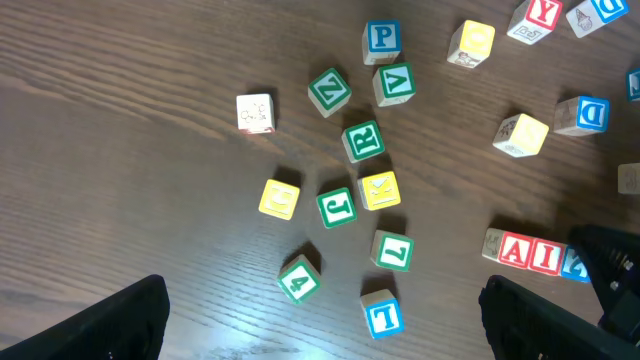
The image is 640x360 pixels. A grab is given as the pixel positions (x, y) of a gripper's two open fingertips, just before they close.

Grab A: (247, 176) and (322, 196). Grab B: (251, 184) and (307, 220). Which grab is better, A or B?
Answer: B

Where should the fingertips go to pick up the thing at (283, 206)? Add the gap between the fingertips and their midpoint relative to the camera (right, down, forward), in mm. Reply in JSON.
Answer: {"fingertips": [[255, 190], [307, 207]], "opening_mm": 52, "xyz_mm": [-39, 17, 311]}

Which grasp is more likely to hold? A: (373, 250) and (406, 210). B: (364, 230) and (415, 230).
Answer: B

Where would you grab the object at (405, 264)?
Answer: [[362, 241], [414, 253]]

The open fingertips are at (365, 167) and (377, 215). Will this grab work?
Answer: Yes

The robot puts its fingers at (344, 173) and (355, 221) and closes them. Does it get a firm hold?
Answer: No

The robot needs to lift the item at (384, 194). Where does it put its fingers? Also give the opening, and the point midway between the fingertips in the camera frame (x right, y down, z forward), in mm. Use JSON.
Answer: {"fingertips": [[373, 166], [377, 215]], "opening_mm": 47, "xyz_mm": [52, 10, 315]}

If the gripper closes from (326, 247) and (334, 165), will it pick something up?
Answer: Yes

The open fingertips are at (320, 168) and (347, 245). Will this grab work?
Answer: Yes

